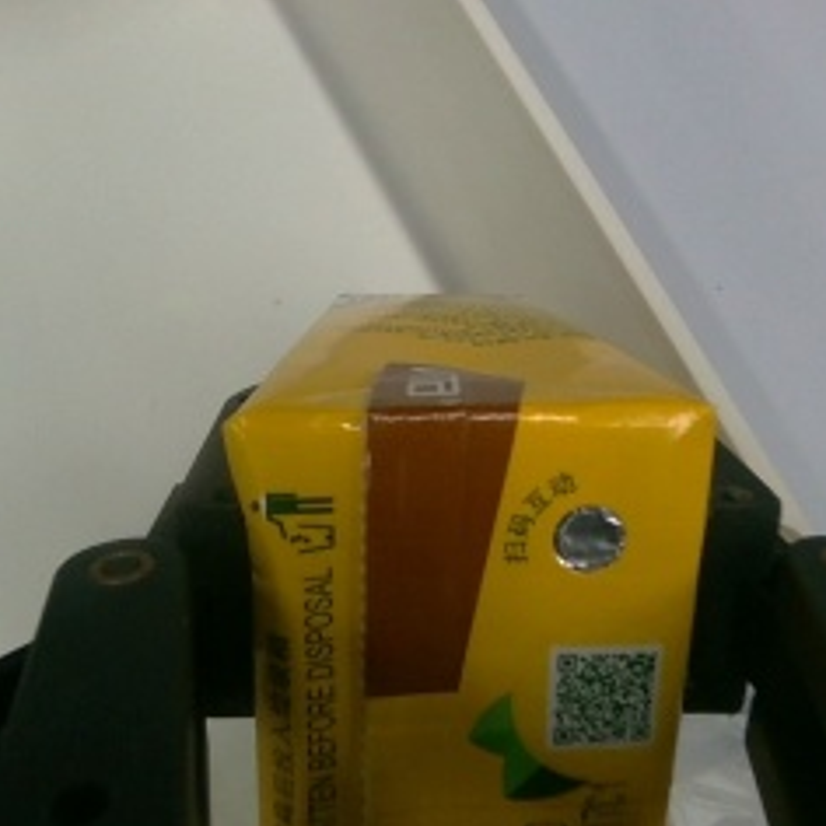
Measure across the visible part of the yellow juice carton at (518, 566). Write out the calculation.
Real size: about 4.2 cm
Endpoints: (253, 566), (694, 566)
Apparent size = 694 - 253 = 441 px
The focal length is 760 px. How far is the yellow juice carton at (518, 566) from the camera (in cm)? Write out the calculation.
Distance from the camera = focal length * real size / apparent size = 760 * 4.2 / 441 = 7.2 cm
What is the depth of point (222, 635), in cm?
7.9
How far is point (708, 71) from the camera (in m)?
0.26
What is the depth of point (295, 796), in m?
0.08
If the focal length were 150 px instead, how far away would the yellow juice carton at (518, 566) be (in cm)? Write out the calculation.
Distance from the camera = focal length * real size / apparent size = 150 * 4.2 / 441 = 1.4 cm
